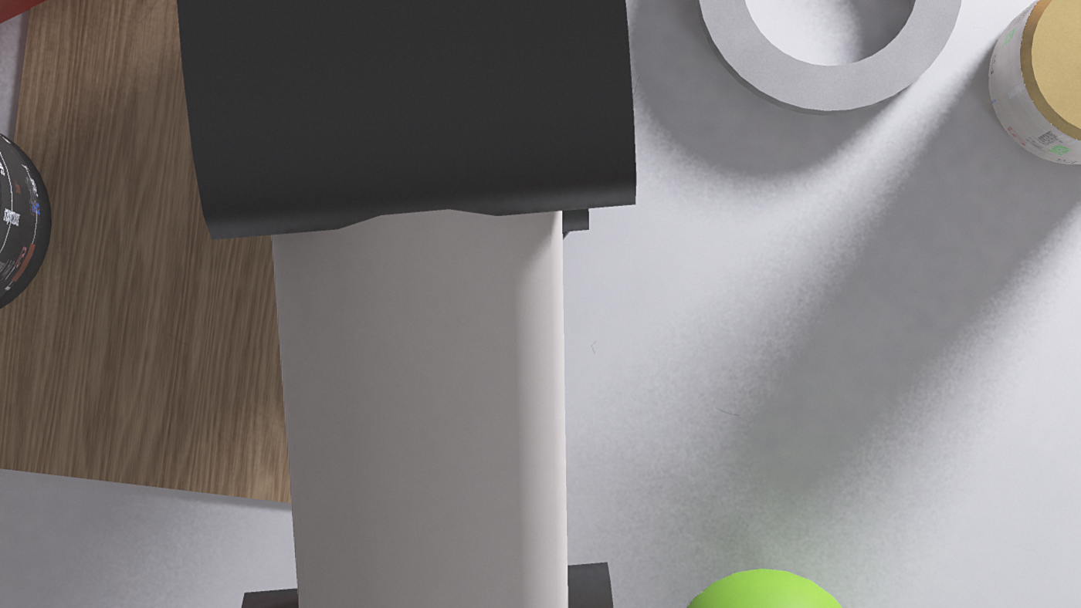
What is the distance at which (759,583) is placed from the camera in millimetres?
1535

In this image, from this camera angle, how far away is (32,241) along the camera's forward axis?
5.059 ft

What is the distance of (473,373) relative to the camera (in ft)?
3.18

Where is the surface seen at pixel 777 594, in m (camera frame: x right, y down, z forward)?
(0.098, 0.121, 1.529)

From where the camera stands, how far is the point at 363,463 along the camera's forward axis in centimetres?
98.7

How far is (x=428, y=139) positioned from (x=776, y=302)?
705 millimetres

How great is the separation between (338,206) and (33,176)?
0.66 m

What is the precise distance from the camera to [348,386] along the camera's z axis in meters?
0.97

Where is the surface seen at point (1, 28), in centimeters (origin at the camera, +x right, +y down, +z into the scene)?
(-23.5, -12.0, 160.0)

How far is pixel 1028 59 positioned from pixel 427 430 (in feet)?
1.90

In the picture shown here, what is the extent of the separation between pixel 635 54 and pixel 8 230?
297 millimetres

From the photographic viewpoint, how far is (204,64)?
2.934 ft

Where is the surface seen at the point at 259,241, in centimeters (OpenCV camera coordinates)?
(-12.2, -2.7, 159.5)

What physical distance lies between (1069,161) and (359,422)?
2.196ft

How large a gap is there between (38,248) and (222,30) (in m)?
0.69

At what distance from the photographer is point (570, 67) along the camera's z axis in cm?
89.8

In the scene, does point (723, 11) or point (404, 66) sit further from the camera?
point (723, 11)

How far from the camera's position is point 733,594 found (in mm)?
1533

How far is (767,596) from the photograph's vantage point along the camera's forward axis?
1.53m

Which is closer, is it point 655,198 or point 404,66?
point 404,66
